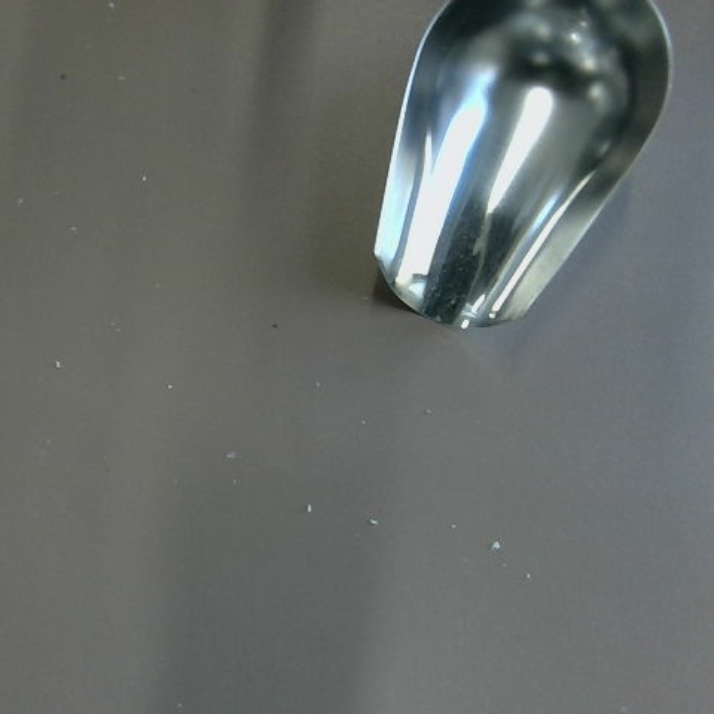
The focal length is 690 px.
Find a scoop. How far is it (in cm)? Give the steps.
Pixel: (524, 148)
Endpoints: (397, 128), (621, 179)
Size in pixels = √((621 - 397)² + (179 - 128)²) = 230 px
True size ≈ 9.0 cm
Distance = focal length × true size / size in pixels = 690 × 9.0 / 230 = 27.0 cm
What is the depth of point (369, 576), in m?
0.297
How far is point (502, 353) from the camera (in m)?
0.297
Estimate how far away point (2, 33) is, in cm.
35.0
